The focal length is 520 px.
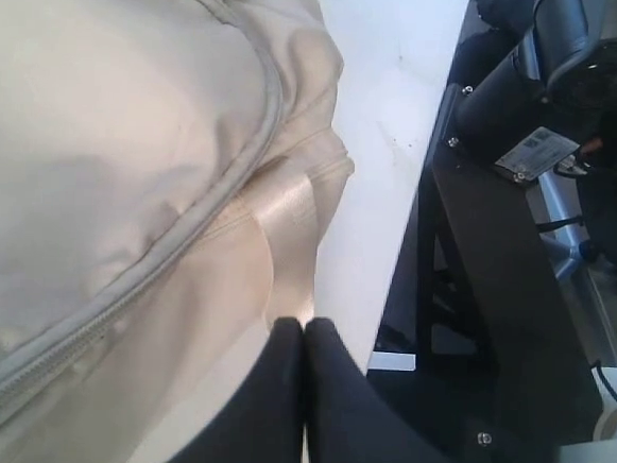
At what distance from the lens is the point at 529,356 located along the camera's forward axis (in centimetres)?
43.7

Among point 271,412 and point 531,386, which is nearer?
point 271,412

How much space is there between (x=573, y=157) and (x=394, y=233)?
7.86 inches

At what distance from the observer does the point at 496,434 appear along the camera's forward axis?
14.75 inches

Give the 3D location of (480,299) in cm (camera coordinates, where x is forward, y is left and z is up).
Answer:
(45.9, -14.8, -5.9)

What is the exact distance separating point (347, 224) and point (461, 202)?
0.392ft

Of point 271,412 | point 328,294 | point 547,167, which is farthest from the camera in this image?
point 547,167

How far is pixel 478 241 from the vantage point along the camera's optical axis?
466 millimetres

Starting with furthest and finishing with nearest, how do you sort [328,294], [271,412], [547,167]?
[547,167]
[328,294]
[271,412]

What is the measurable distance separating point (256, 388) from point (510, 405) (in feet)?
1.211

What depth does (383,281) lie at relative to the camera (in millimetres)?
398

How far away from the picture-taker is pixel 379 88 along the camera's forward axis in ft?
1.604

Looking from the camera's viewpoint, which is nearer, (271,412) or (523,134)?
(271,412)

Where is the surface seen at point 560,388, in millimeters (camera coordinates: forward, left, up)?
(434, -202, -126)

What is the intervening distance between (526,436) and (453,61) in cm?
36.1

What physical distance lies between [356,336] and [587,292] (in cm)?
136.2

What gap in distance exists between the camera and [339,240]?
40.0 centimetres

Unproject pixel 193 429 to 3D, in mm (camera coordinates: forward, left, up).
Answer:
(300, 65, -112)

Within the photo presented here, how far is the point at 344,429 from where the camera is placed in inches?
2.95

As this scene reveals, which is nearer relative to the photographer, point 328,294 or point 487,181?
point 328,294

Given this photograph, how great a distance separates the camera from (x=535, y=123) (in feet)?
1.400

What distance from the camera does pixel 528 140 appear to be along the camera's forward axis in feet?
1.463

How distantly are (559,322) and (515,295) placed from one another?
0.146 feet
